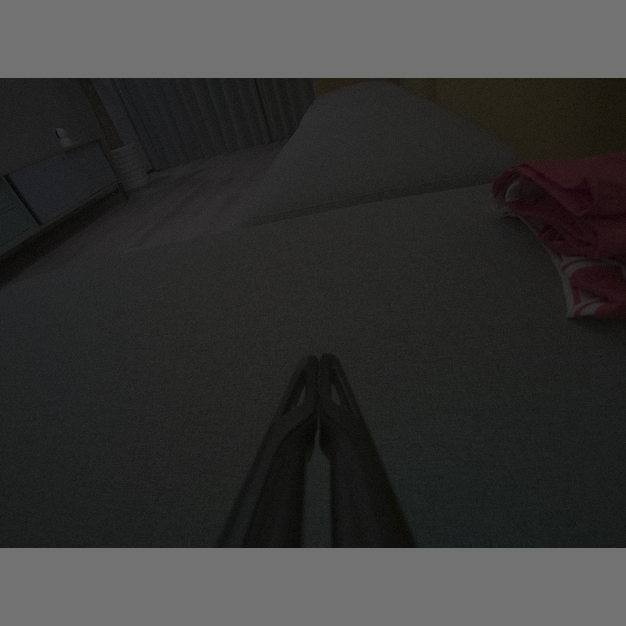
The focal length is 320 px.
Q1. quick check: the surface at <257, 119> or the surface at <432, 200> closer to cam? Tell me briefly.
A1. It looks like the surface at <432, 200> is nearer.

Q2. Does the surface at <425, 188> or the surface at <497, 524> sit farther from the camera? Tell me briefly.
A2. Farther: the surface at <425, 188>

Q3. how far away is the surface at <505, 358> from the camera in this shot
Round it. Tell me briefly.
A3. The surface at <505, 358> sits about 18 centimeters away.

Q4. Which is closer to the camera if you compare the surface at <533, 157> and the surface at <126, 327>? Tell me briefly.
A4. That's the surface at <126, 327>.

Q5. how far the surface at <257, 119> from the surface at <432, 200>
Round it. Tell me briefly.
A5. Just about 357 centimeters.

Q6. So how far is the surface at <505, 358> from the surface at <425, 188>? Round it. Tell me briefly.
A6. About 46 centimeters, straight-line.

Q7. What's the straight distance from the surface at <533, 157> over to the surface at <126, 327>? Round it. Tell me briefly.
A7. It's about 70 centimeters.

